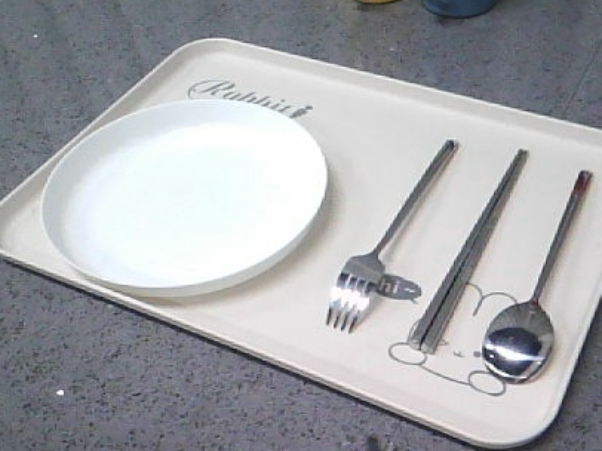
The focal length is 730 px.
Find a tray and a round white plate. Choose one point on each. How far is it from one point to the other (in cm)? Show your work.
Tray: at (380, 128), depth ≈ 53.6 cm
Round white plate: at (189, 195), depth ≈ 49.4 cm
Offset in the image plane ≈ 14.2 cm
Depth offset = 53.6 - 49.4 = 4.2 cm
Straight-line distance = √(offset in the image plane² + depth offset²) = √(14.2² + 4.2²) = 14.8 cm
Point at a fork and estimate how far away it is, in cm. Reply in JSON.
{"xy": [364, 272], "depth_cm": 42.8}
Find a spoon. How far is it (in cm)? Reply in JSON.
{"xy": [518, 338], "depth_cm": 39.7}
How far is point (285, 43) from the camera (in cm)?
62.0
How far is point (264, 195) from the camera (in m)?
0.491
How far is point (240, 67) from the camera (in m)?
0.595
